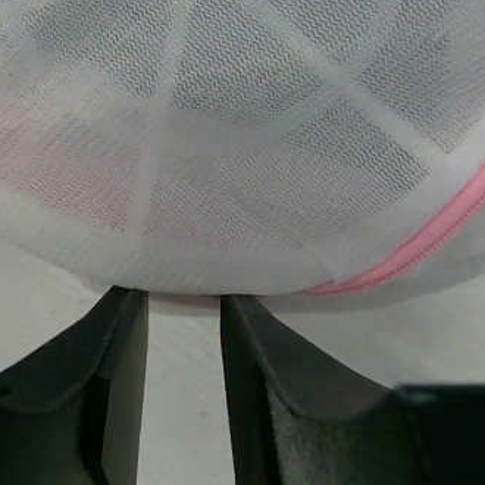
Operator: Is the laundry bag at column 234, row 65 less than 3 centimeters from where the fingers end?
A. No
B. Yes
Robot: A
